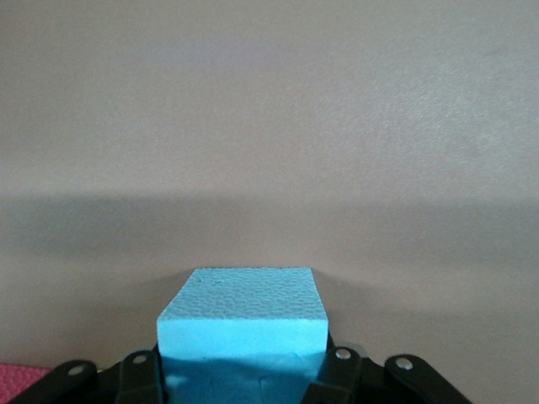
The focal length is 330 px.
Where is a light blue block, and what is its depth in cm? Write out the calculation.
Position in the image: (242, 332)
Edges: (157, 335), (327, 335)
Size in the image = 327 − 157 = 170 px
Physical size ≈ 5.7 cm
Distance from the camera = focal length × physical size / size in the image = 330 × 5.7 / 170 = 11.1 cm
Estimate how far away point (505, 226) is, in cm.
16.1
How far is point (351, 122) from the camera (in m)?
0.159
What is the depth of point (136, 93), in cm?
16.1
